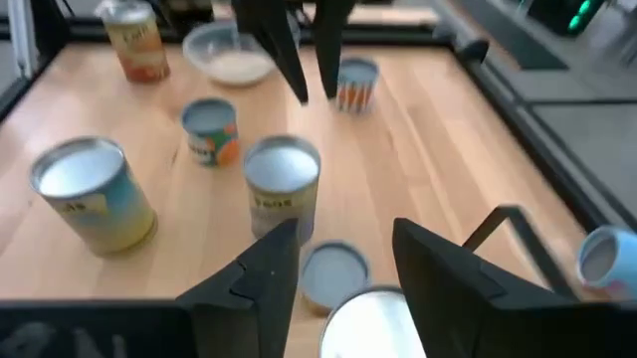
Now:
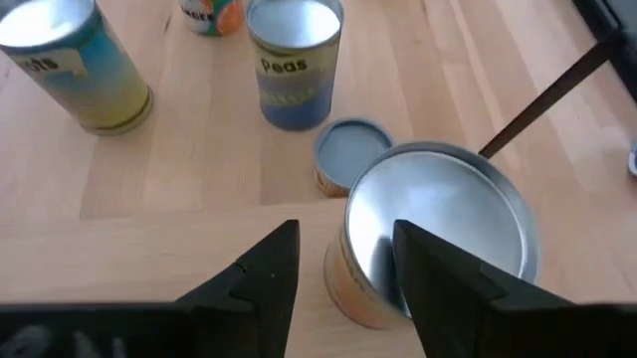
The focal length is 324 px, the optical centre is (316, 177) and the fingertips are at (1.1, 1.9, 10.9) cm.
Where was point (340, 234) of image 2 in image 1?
[317, 353]
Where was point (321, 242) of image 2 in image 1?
[303, 357]
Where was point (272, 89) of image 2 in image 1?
[262, 219]
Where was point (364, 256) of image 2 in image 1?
out of view
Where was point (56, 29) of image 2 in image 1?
[90, 179]
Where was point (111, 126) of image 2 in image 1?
[119, 250]
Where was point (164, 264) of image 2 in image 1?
out of view
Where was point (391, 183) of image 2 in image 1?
[368, 317]
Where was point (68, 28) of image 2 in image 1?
[100, 179]
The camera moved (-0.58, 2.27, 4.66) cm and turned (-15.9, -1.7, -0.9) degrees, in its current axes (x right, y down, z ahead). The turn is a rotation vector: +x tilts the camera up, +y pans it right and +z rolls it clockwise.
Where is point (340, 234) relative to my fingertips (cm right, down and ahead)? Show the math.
Match in image 1: (317, 353)
Lens distortion: small
Without the rotation = (317, 353) rotated by (15.9, 1.7, 0.9) degrees = (324, 250)
Shift in x = 324 - 340 = -16 px
Pixels from centre = 324 - 316 = 8 px
Depth = (focal length * move right - pixels from centre * move ahead) / shift = (324 * (-0.58) - 8 * 4.66) / (-16) = (-187.92 - 37.28) / (-16) = -225.2 / (-16) = 14.1 cm
Right of the camera = (x - centre x) * depth / focal length = (340 - 316) * 14.1 / 324 = 1.0 cm
Down from the camera = (y - centre y) * depth / focal length = (234 - 177) * 14.1 / 324 = 2.5 cm
From the fingertips = (right, down, depth) - fingertips = (1.0, 2.5, 14.1) - (1.1, 1.9, 10.9) = (-0.1, 0.6, 3.2) cm
Would the fingertips close on that exact spot? no
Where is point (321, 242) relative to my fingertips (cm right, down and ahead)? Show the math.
Match in image 1: (303, 357)
Lens distortion: small, but the parallax is too slight for a reliable depth
Estimated depth ≈ 20.6 cm
Right of the camera = (x - centre x) * depth / focal length = (321 - 316) * 20.6 / 324 = 0.3 cm
Down from the camera = (y - centre y) * depth / focal length = (242 - 177) * 20.6 / 324 = 4.1 cm
From the fingertips = (right, down, depth) - fingertips = (0.3, 4.1, 20.6) - (1.1, 1.9, 10.9) = (-0.8, 2.2, 9.7) cm
Would the fingertips close on that exact spot? no
